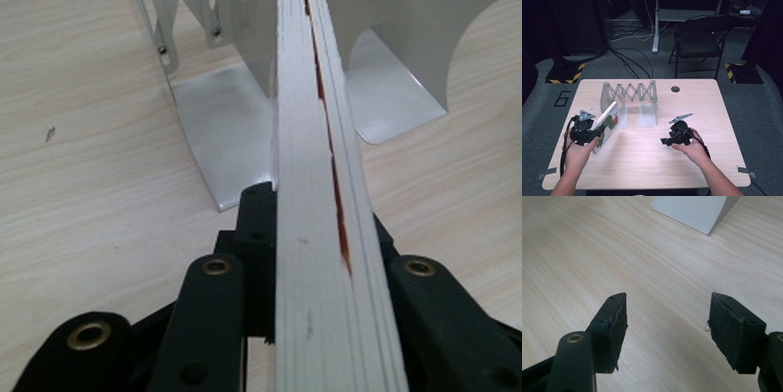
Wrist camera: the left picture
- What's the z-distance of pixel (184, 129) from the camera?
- 30.2 centimeters or so.
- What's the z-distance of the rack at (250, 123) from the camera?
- 30.5 centimeters or so.
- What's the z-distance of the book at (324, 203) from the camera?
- 7.9 centimeters or so.
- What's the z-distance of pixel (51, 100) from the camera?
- 31.8 centimeters or so.
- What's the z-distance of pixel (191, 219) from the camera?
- 26.5 centimeters or so.
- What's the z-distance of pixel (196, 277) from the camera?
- 7.3 centimeters or so.
